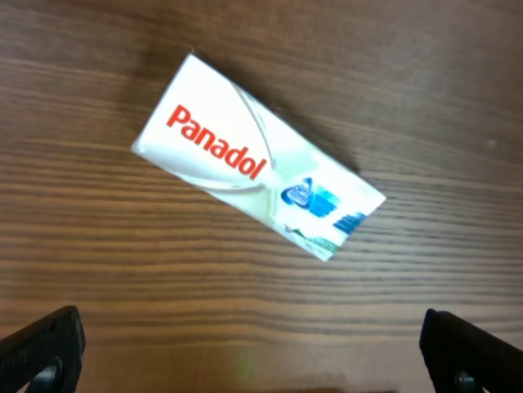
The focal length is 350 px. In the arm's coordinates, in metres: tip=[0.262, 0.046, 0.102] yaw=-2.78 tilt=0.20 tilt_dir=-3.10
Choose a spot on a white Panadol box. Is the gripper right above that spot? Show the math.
White Panadol box: at (215, 138)
Where the gripper would land: (228, 184)
Gap right in the image ≈ -0.005 m
Gap up in the image ≈ 0.023 m
Image right, in the arm's axes = (cos(yaw), sin(yaw)) = (cos(-2.78), sin(-2.78)) = (-0.935, -0.354)
Image up, in the arm's axes = (-sin(yaw), cos(yaw)) = (0.354, -0.935)
Move = gap right × image right + gap up × image up = -0.005 × (-0.935, -0.354) + 0.023 × (0.354, -0.935) = (0.013, -0.020) m
Goal = tip + move = (0.262, 0.046) + (0.013, -0.020) = (0.275, 0.026) m
Distance to move = √(0.013² + (-0.020)²) = 0.024 m
Lined up (within 0.02 m)? 0.024 ≥ 0.02, so no
